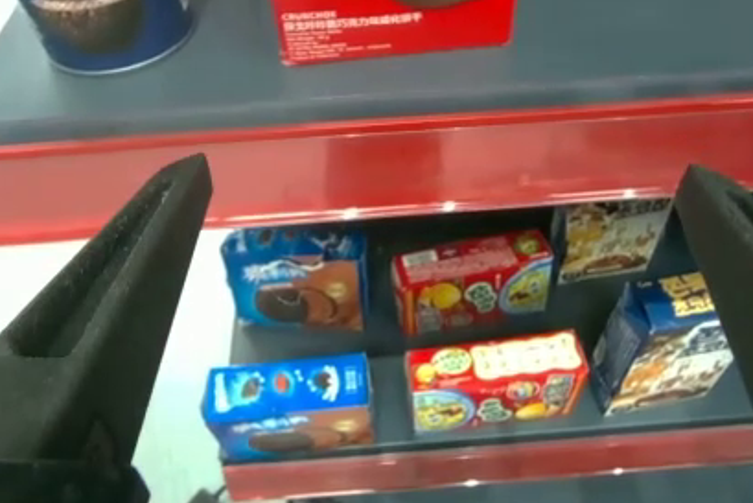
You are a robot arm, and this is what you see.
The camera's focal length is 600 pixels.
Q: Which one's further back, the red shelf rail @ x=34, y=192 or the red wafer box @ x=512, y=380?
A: The more distant is the red wafer box.
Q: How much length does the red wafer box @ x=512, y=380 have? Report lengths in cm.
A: It measures roughly 15.2cm.
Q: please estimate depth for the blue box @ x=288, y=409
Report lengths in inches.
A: That's 19.2in.
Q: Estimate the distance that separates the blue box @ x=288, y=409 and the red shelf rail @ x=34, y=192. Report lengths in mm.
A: Straight line: 303mm.
